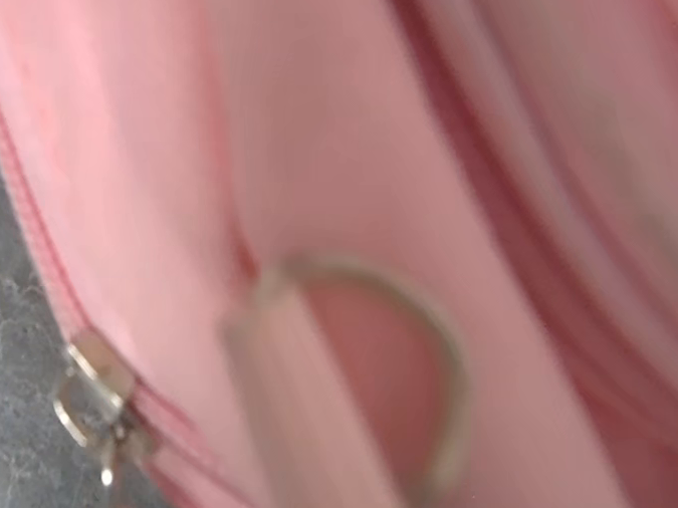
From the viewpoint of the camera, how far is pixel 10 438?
13.3 cm

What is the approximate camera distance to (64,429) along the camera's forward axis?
13.6 cm

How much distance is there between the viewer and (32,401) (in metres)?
0.135

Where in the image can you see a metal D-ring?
(435, 386)

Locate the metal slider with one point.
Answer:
(93, 401)

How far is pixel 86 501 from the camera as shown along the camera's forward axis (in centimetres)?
13.7

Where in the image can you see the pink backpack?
[601,54]
